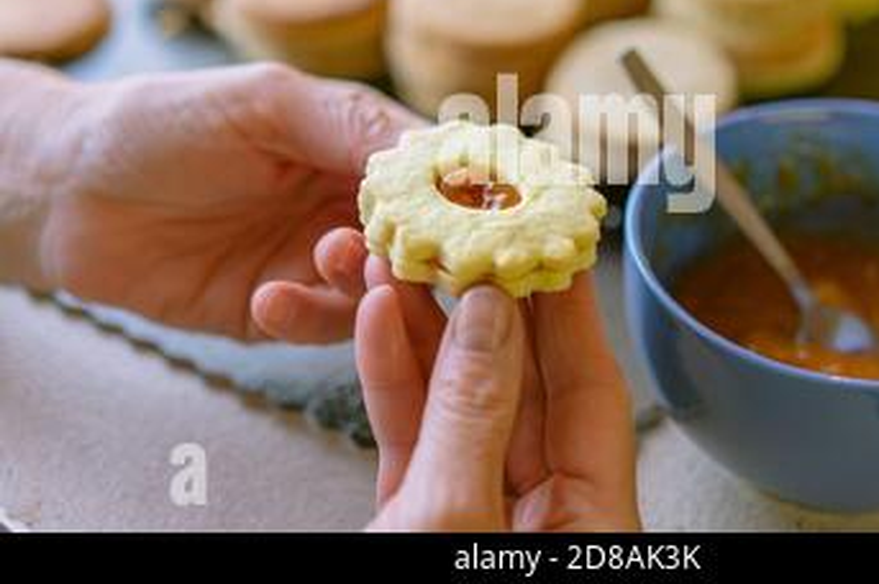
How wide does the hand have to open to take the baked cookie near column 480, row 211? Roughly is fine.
6 cm
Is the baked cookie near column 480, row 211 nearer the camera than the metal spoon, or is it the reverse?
the baked cookie
